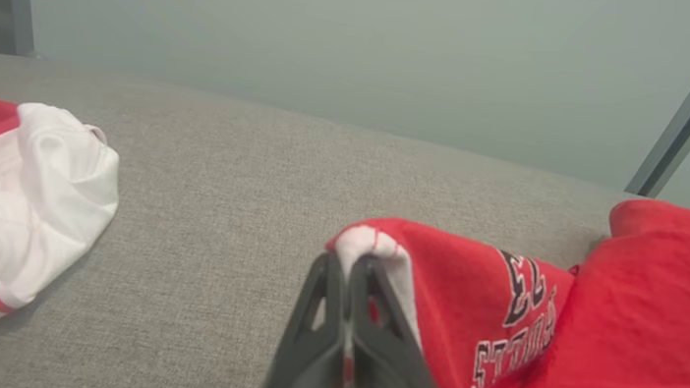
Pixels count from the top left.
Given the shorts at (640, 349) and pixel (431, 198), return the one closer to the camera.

the shorts at (640, 349)

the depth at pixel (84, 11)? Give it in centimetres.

68.5 cm

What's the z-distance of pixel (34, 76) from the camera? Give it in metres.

0.377 m

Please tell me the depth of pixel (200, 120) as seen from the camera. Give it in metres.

0.375 m

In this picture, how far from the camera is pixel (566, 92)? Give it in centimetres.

73.3 cm

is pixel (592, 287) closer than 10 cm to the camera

no

